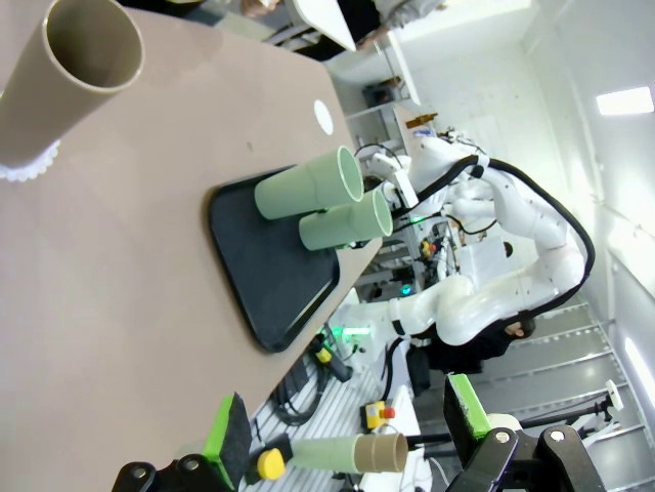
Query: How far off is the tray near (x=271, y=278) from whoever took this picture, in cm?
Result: Approximately 59.0 cm.
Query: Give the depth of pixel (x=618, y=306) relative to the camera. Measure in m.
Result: It's 3.299 m away.
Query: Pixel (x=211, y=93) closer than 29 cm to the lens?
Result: No
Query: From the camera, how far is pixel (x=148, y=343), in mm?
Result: Estimated at 358 mm.
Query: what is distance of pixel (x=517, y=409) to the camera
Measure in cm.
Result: About 314.5 cm.
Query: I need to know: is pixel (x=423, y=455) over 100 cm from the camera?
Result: Yes
